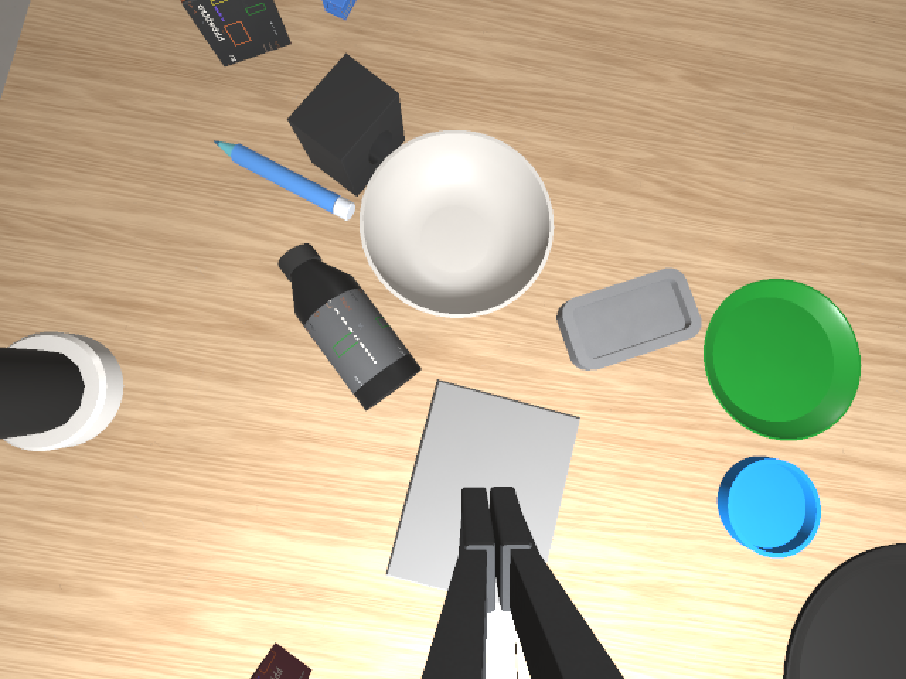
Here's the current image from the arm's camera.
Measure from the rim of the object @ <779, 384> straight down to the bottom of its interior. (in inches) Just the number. 0.4
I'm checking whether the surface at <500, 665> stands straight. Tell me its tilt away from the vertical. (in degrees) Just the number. 90
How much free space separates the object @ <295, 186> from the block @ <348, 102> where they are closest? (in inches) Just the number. 0.3
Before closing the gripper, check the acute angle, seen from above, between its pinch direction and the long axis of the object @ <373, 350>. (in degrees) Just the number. 54
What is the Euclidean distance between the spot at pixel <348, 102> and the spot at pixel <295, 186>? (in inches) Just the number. 3.2
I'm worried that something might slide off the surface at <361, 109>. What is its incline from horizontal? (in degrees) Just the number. 0
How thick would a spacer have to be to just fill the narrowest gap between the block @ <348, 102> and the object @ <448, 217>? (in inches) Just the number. 0.6
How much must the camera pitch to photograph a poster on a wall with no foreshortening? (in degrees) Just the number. 84
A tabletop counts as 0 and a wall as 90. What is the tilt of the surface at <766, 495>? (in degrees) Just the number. 0
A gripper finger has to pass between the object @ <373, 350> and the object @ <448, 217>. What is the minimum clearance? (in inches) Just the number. 0.7
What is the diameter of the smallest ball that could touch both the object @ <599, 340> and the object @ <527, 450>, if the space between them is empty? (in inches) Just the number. 2.5
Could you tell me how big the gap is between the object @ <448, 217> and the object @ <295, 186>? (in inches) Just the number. 1.0
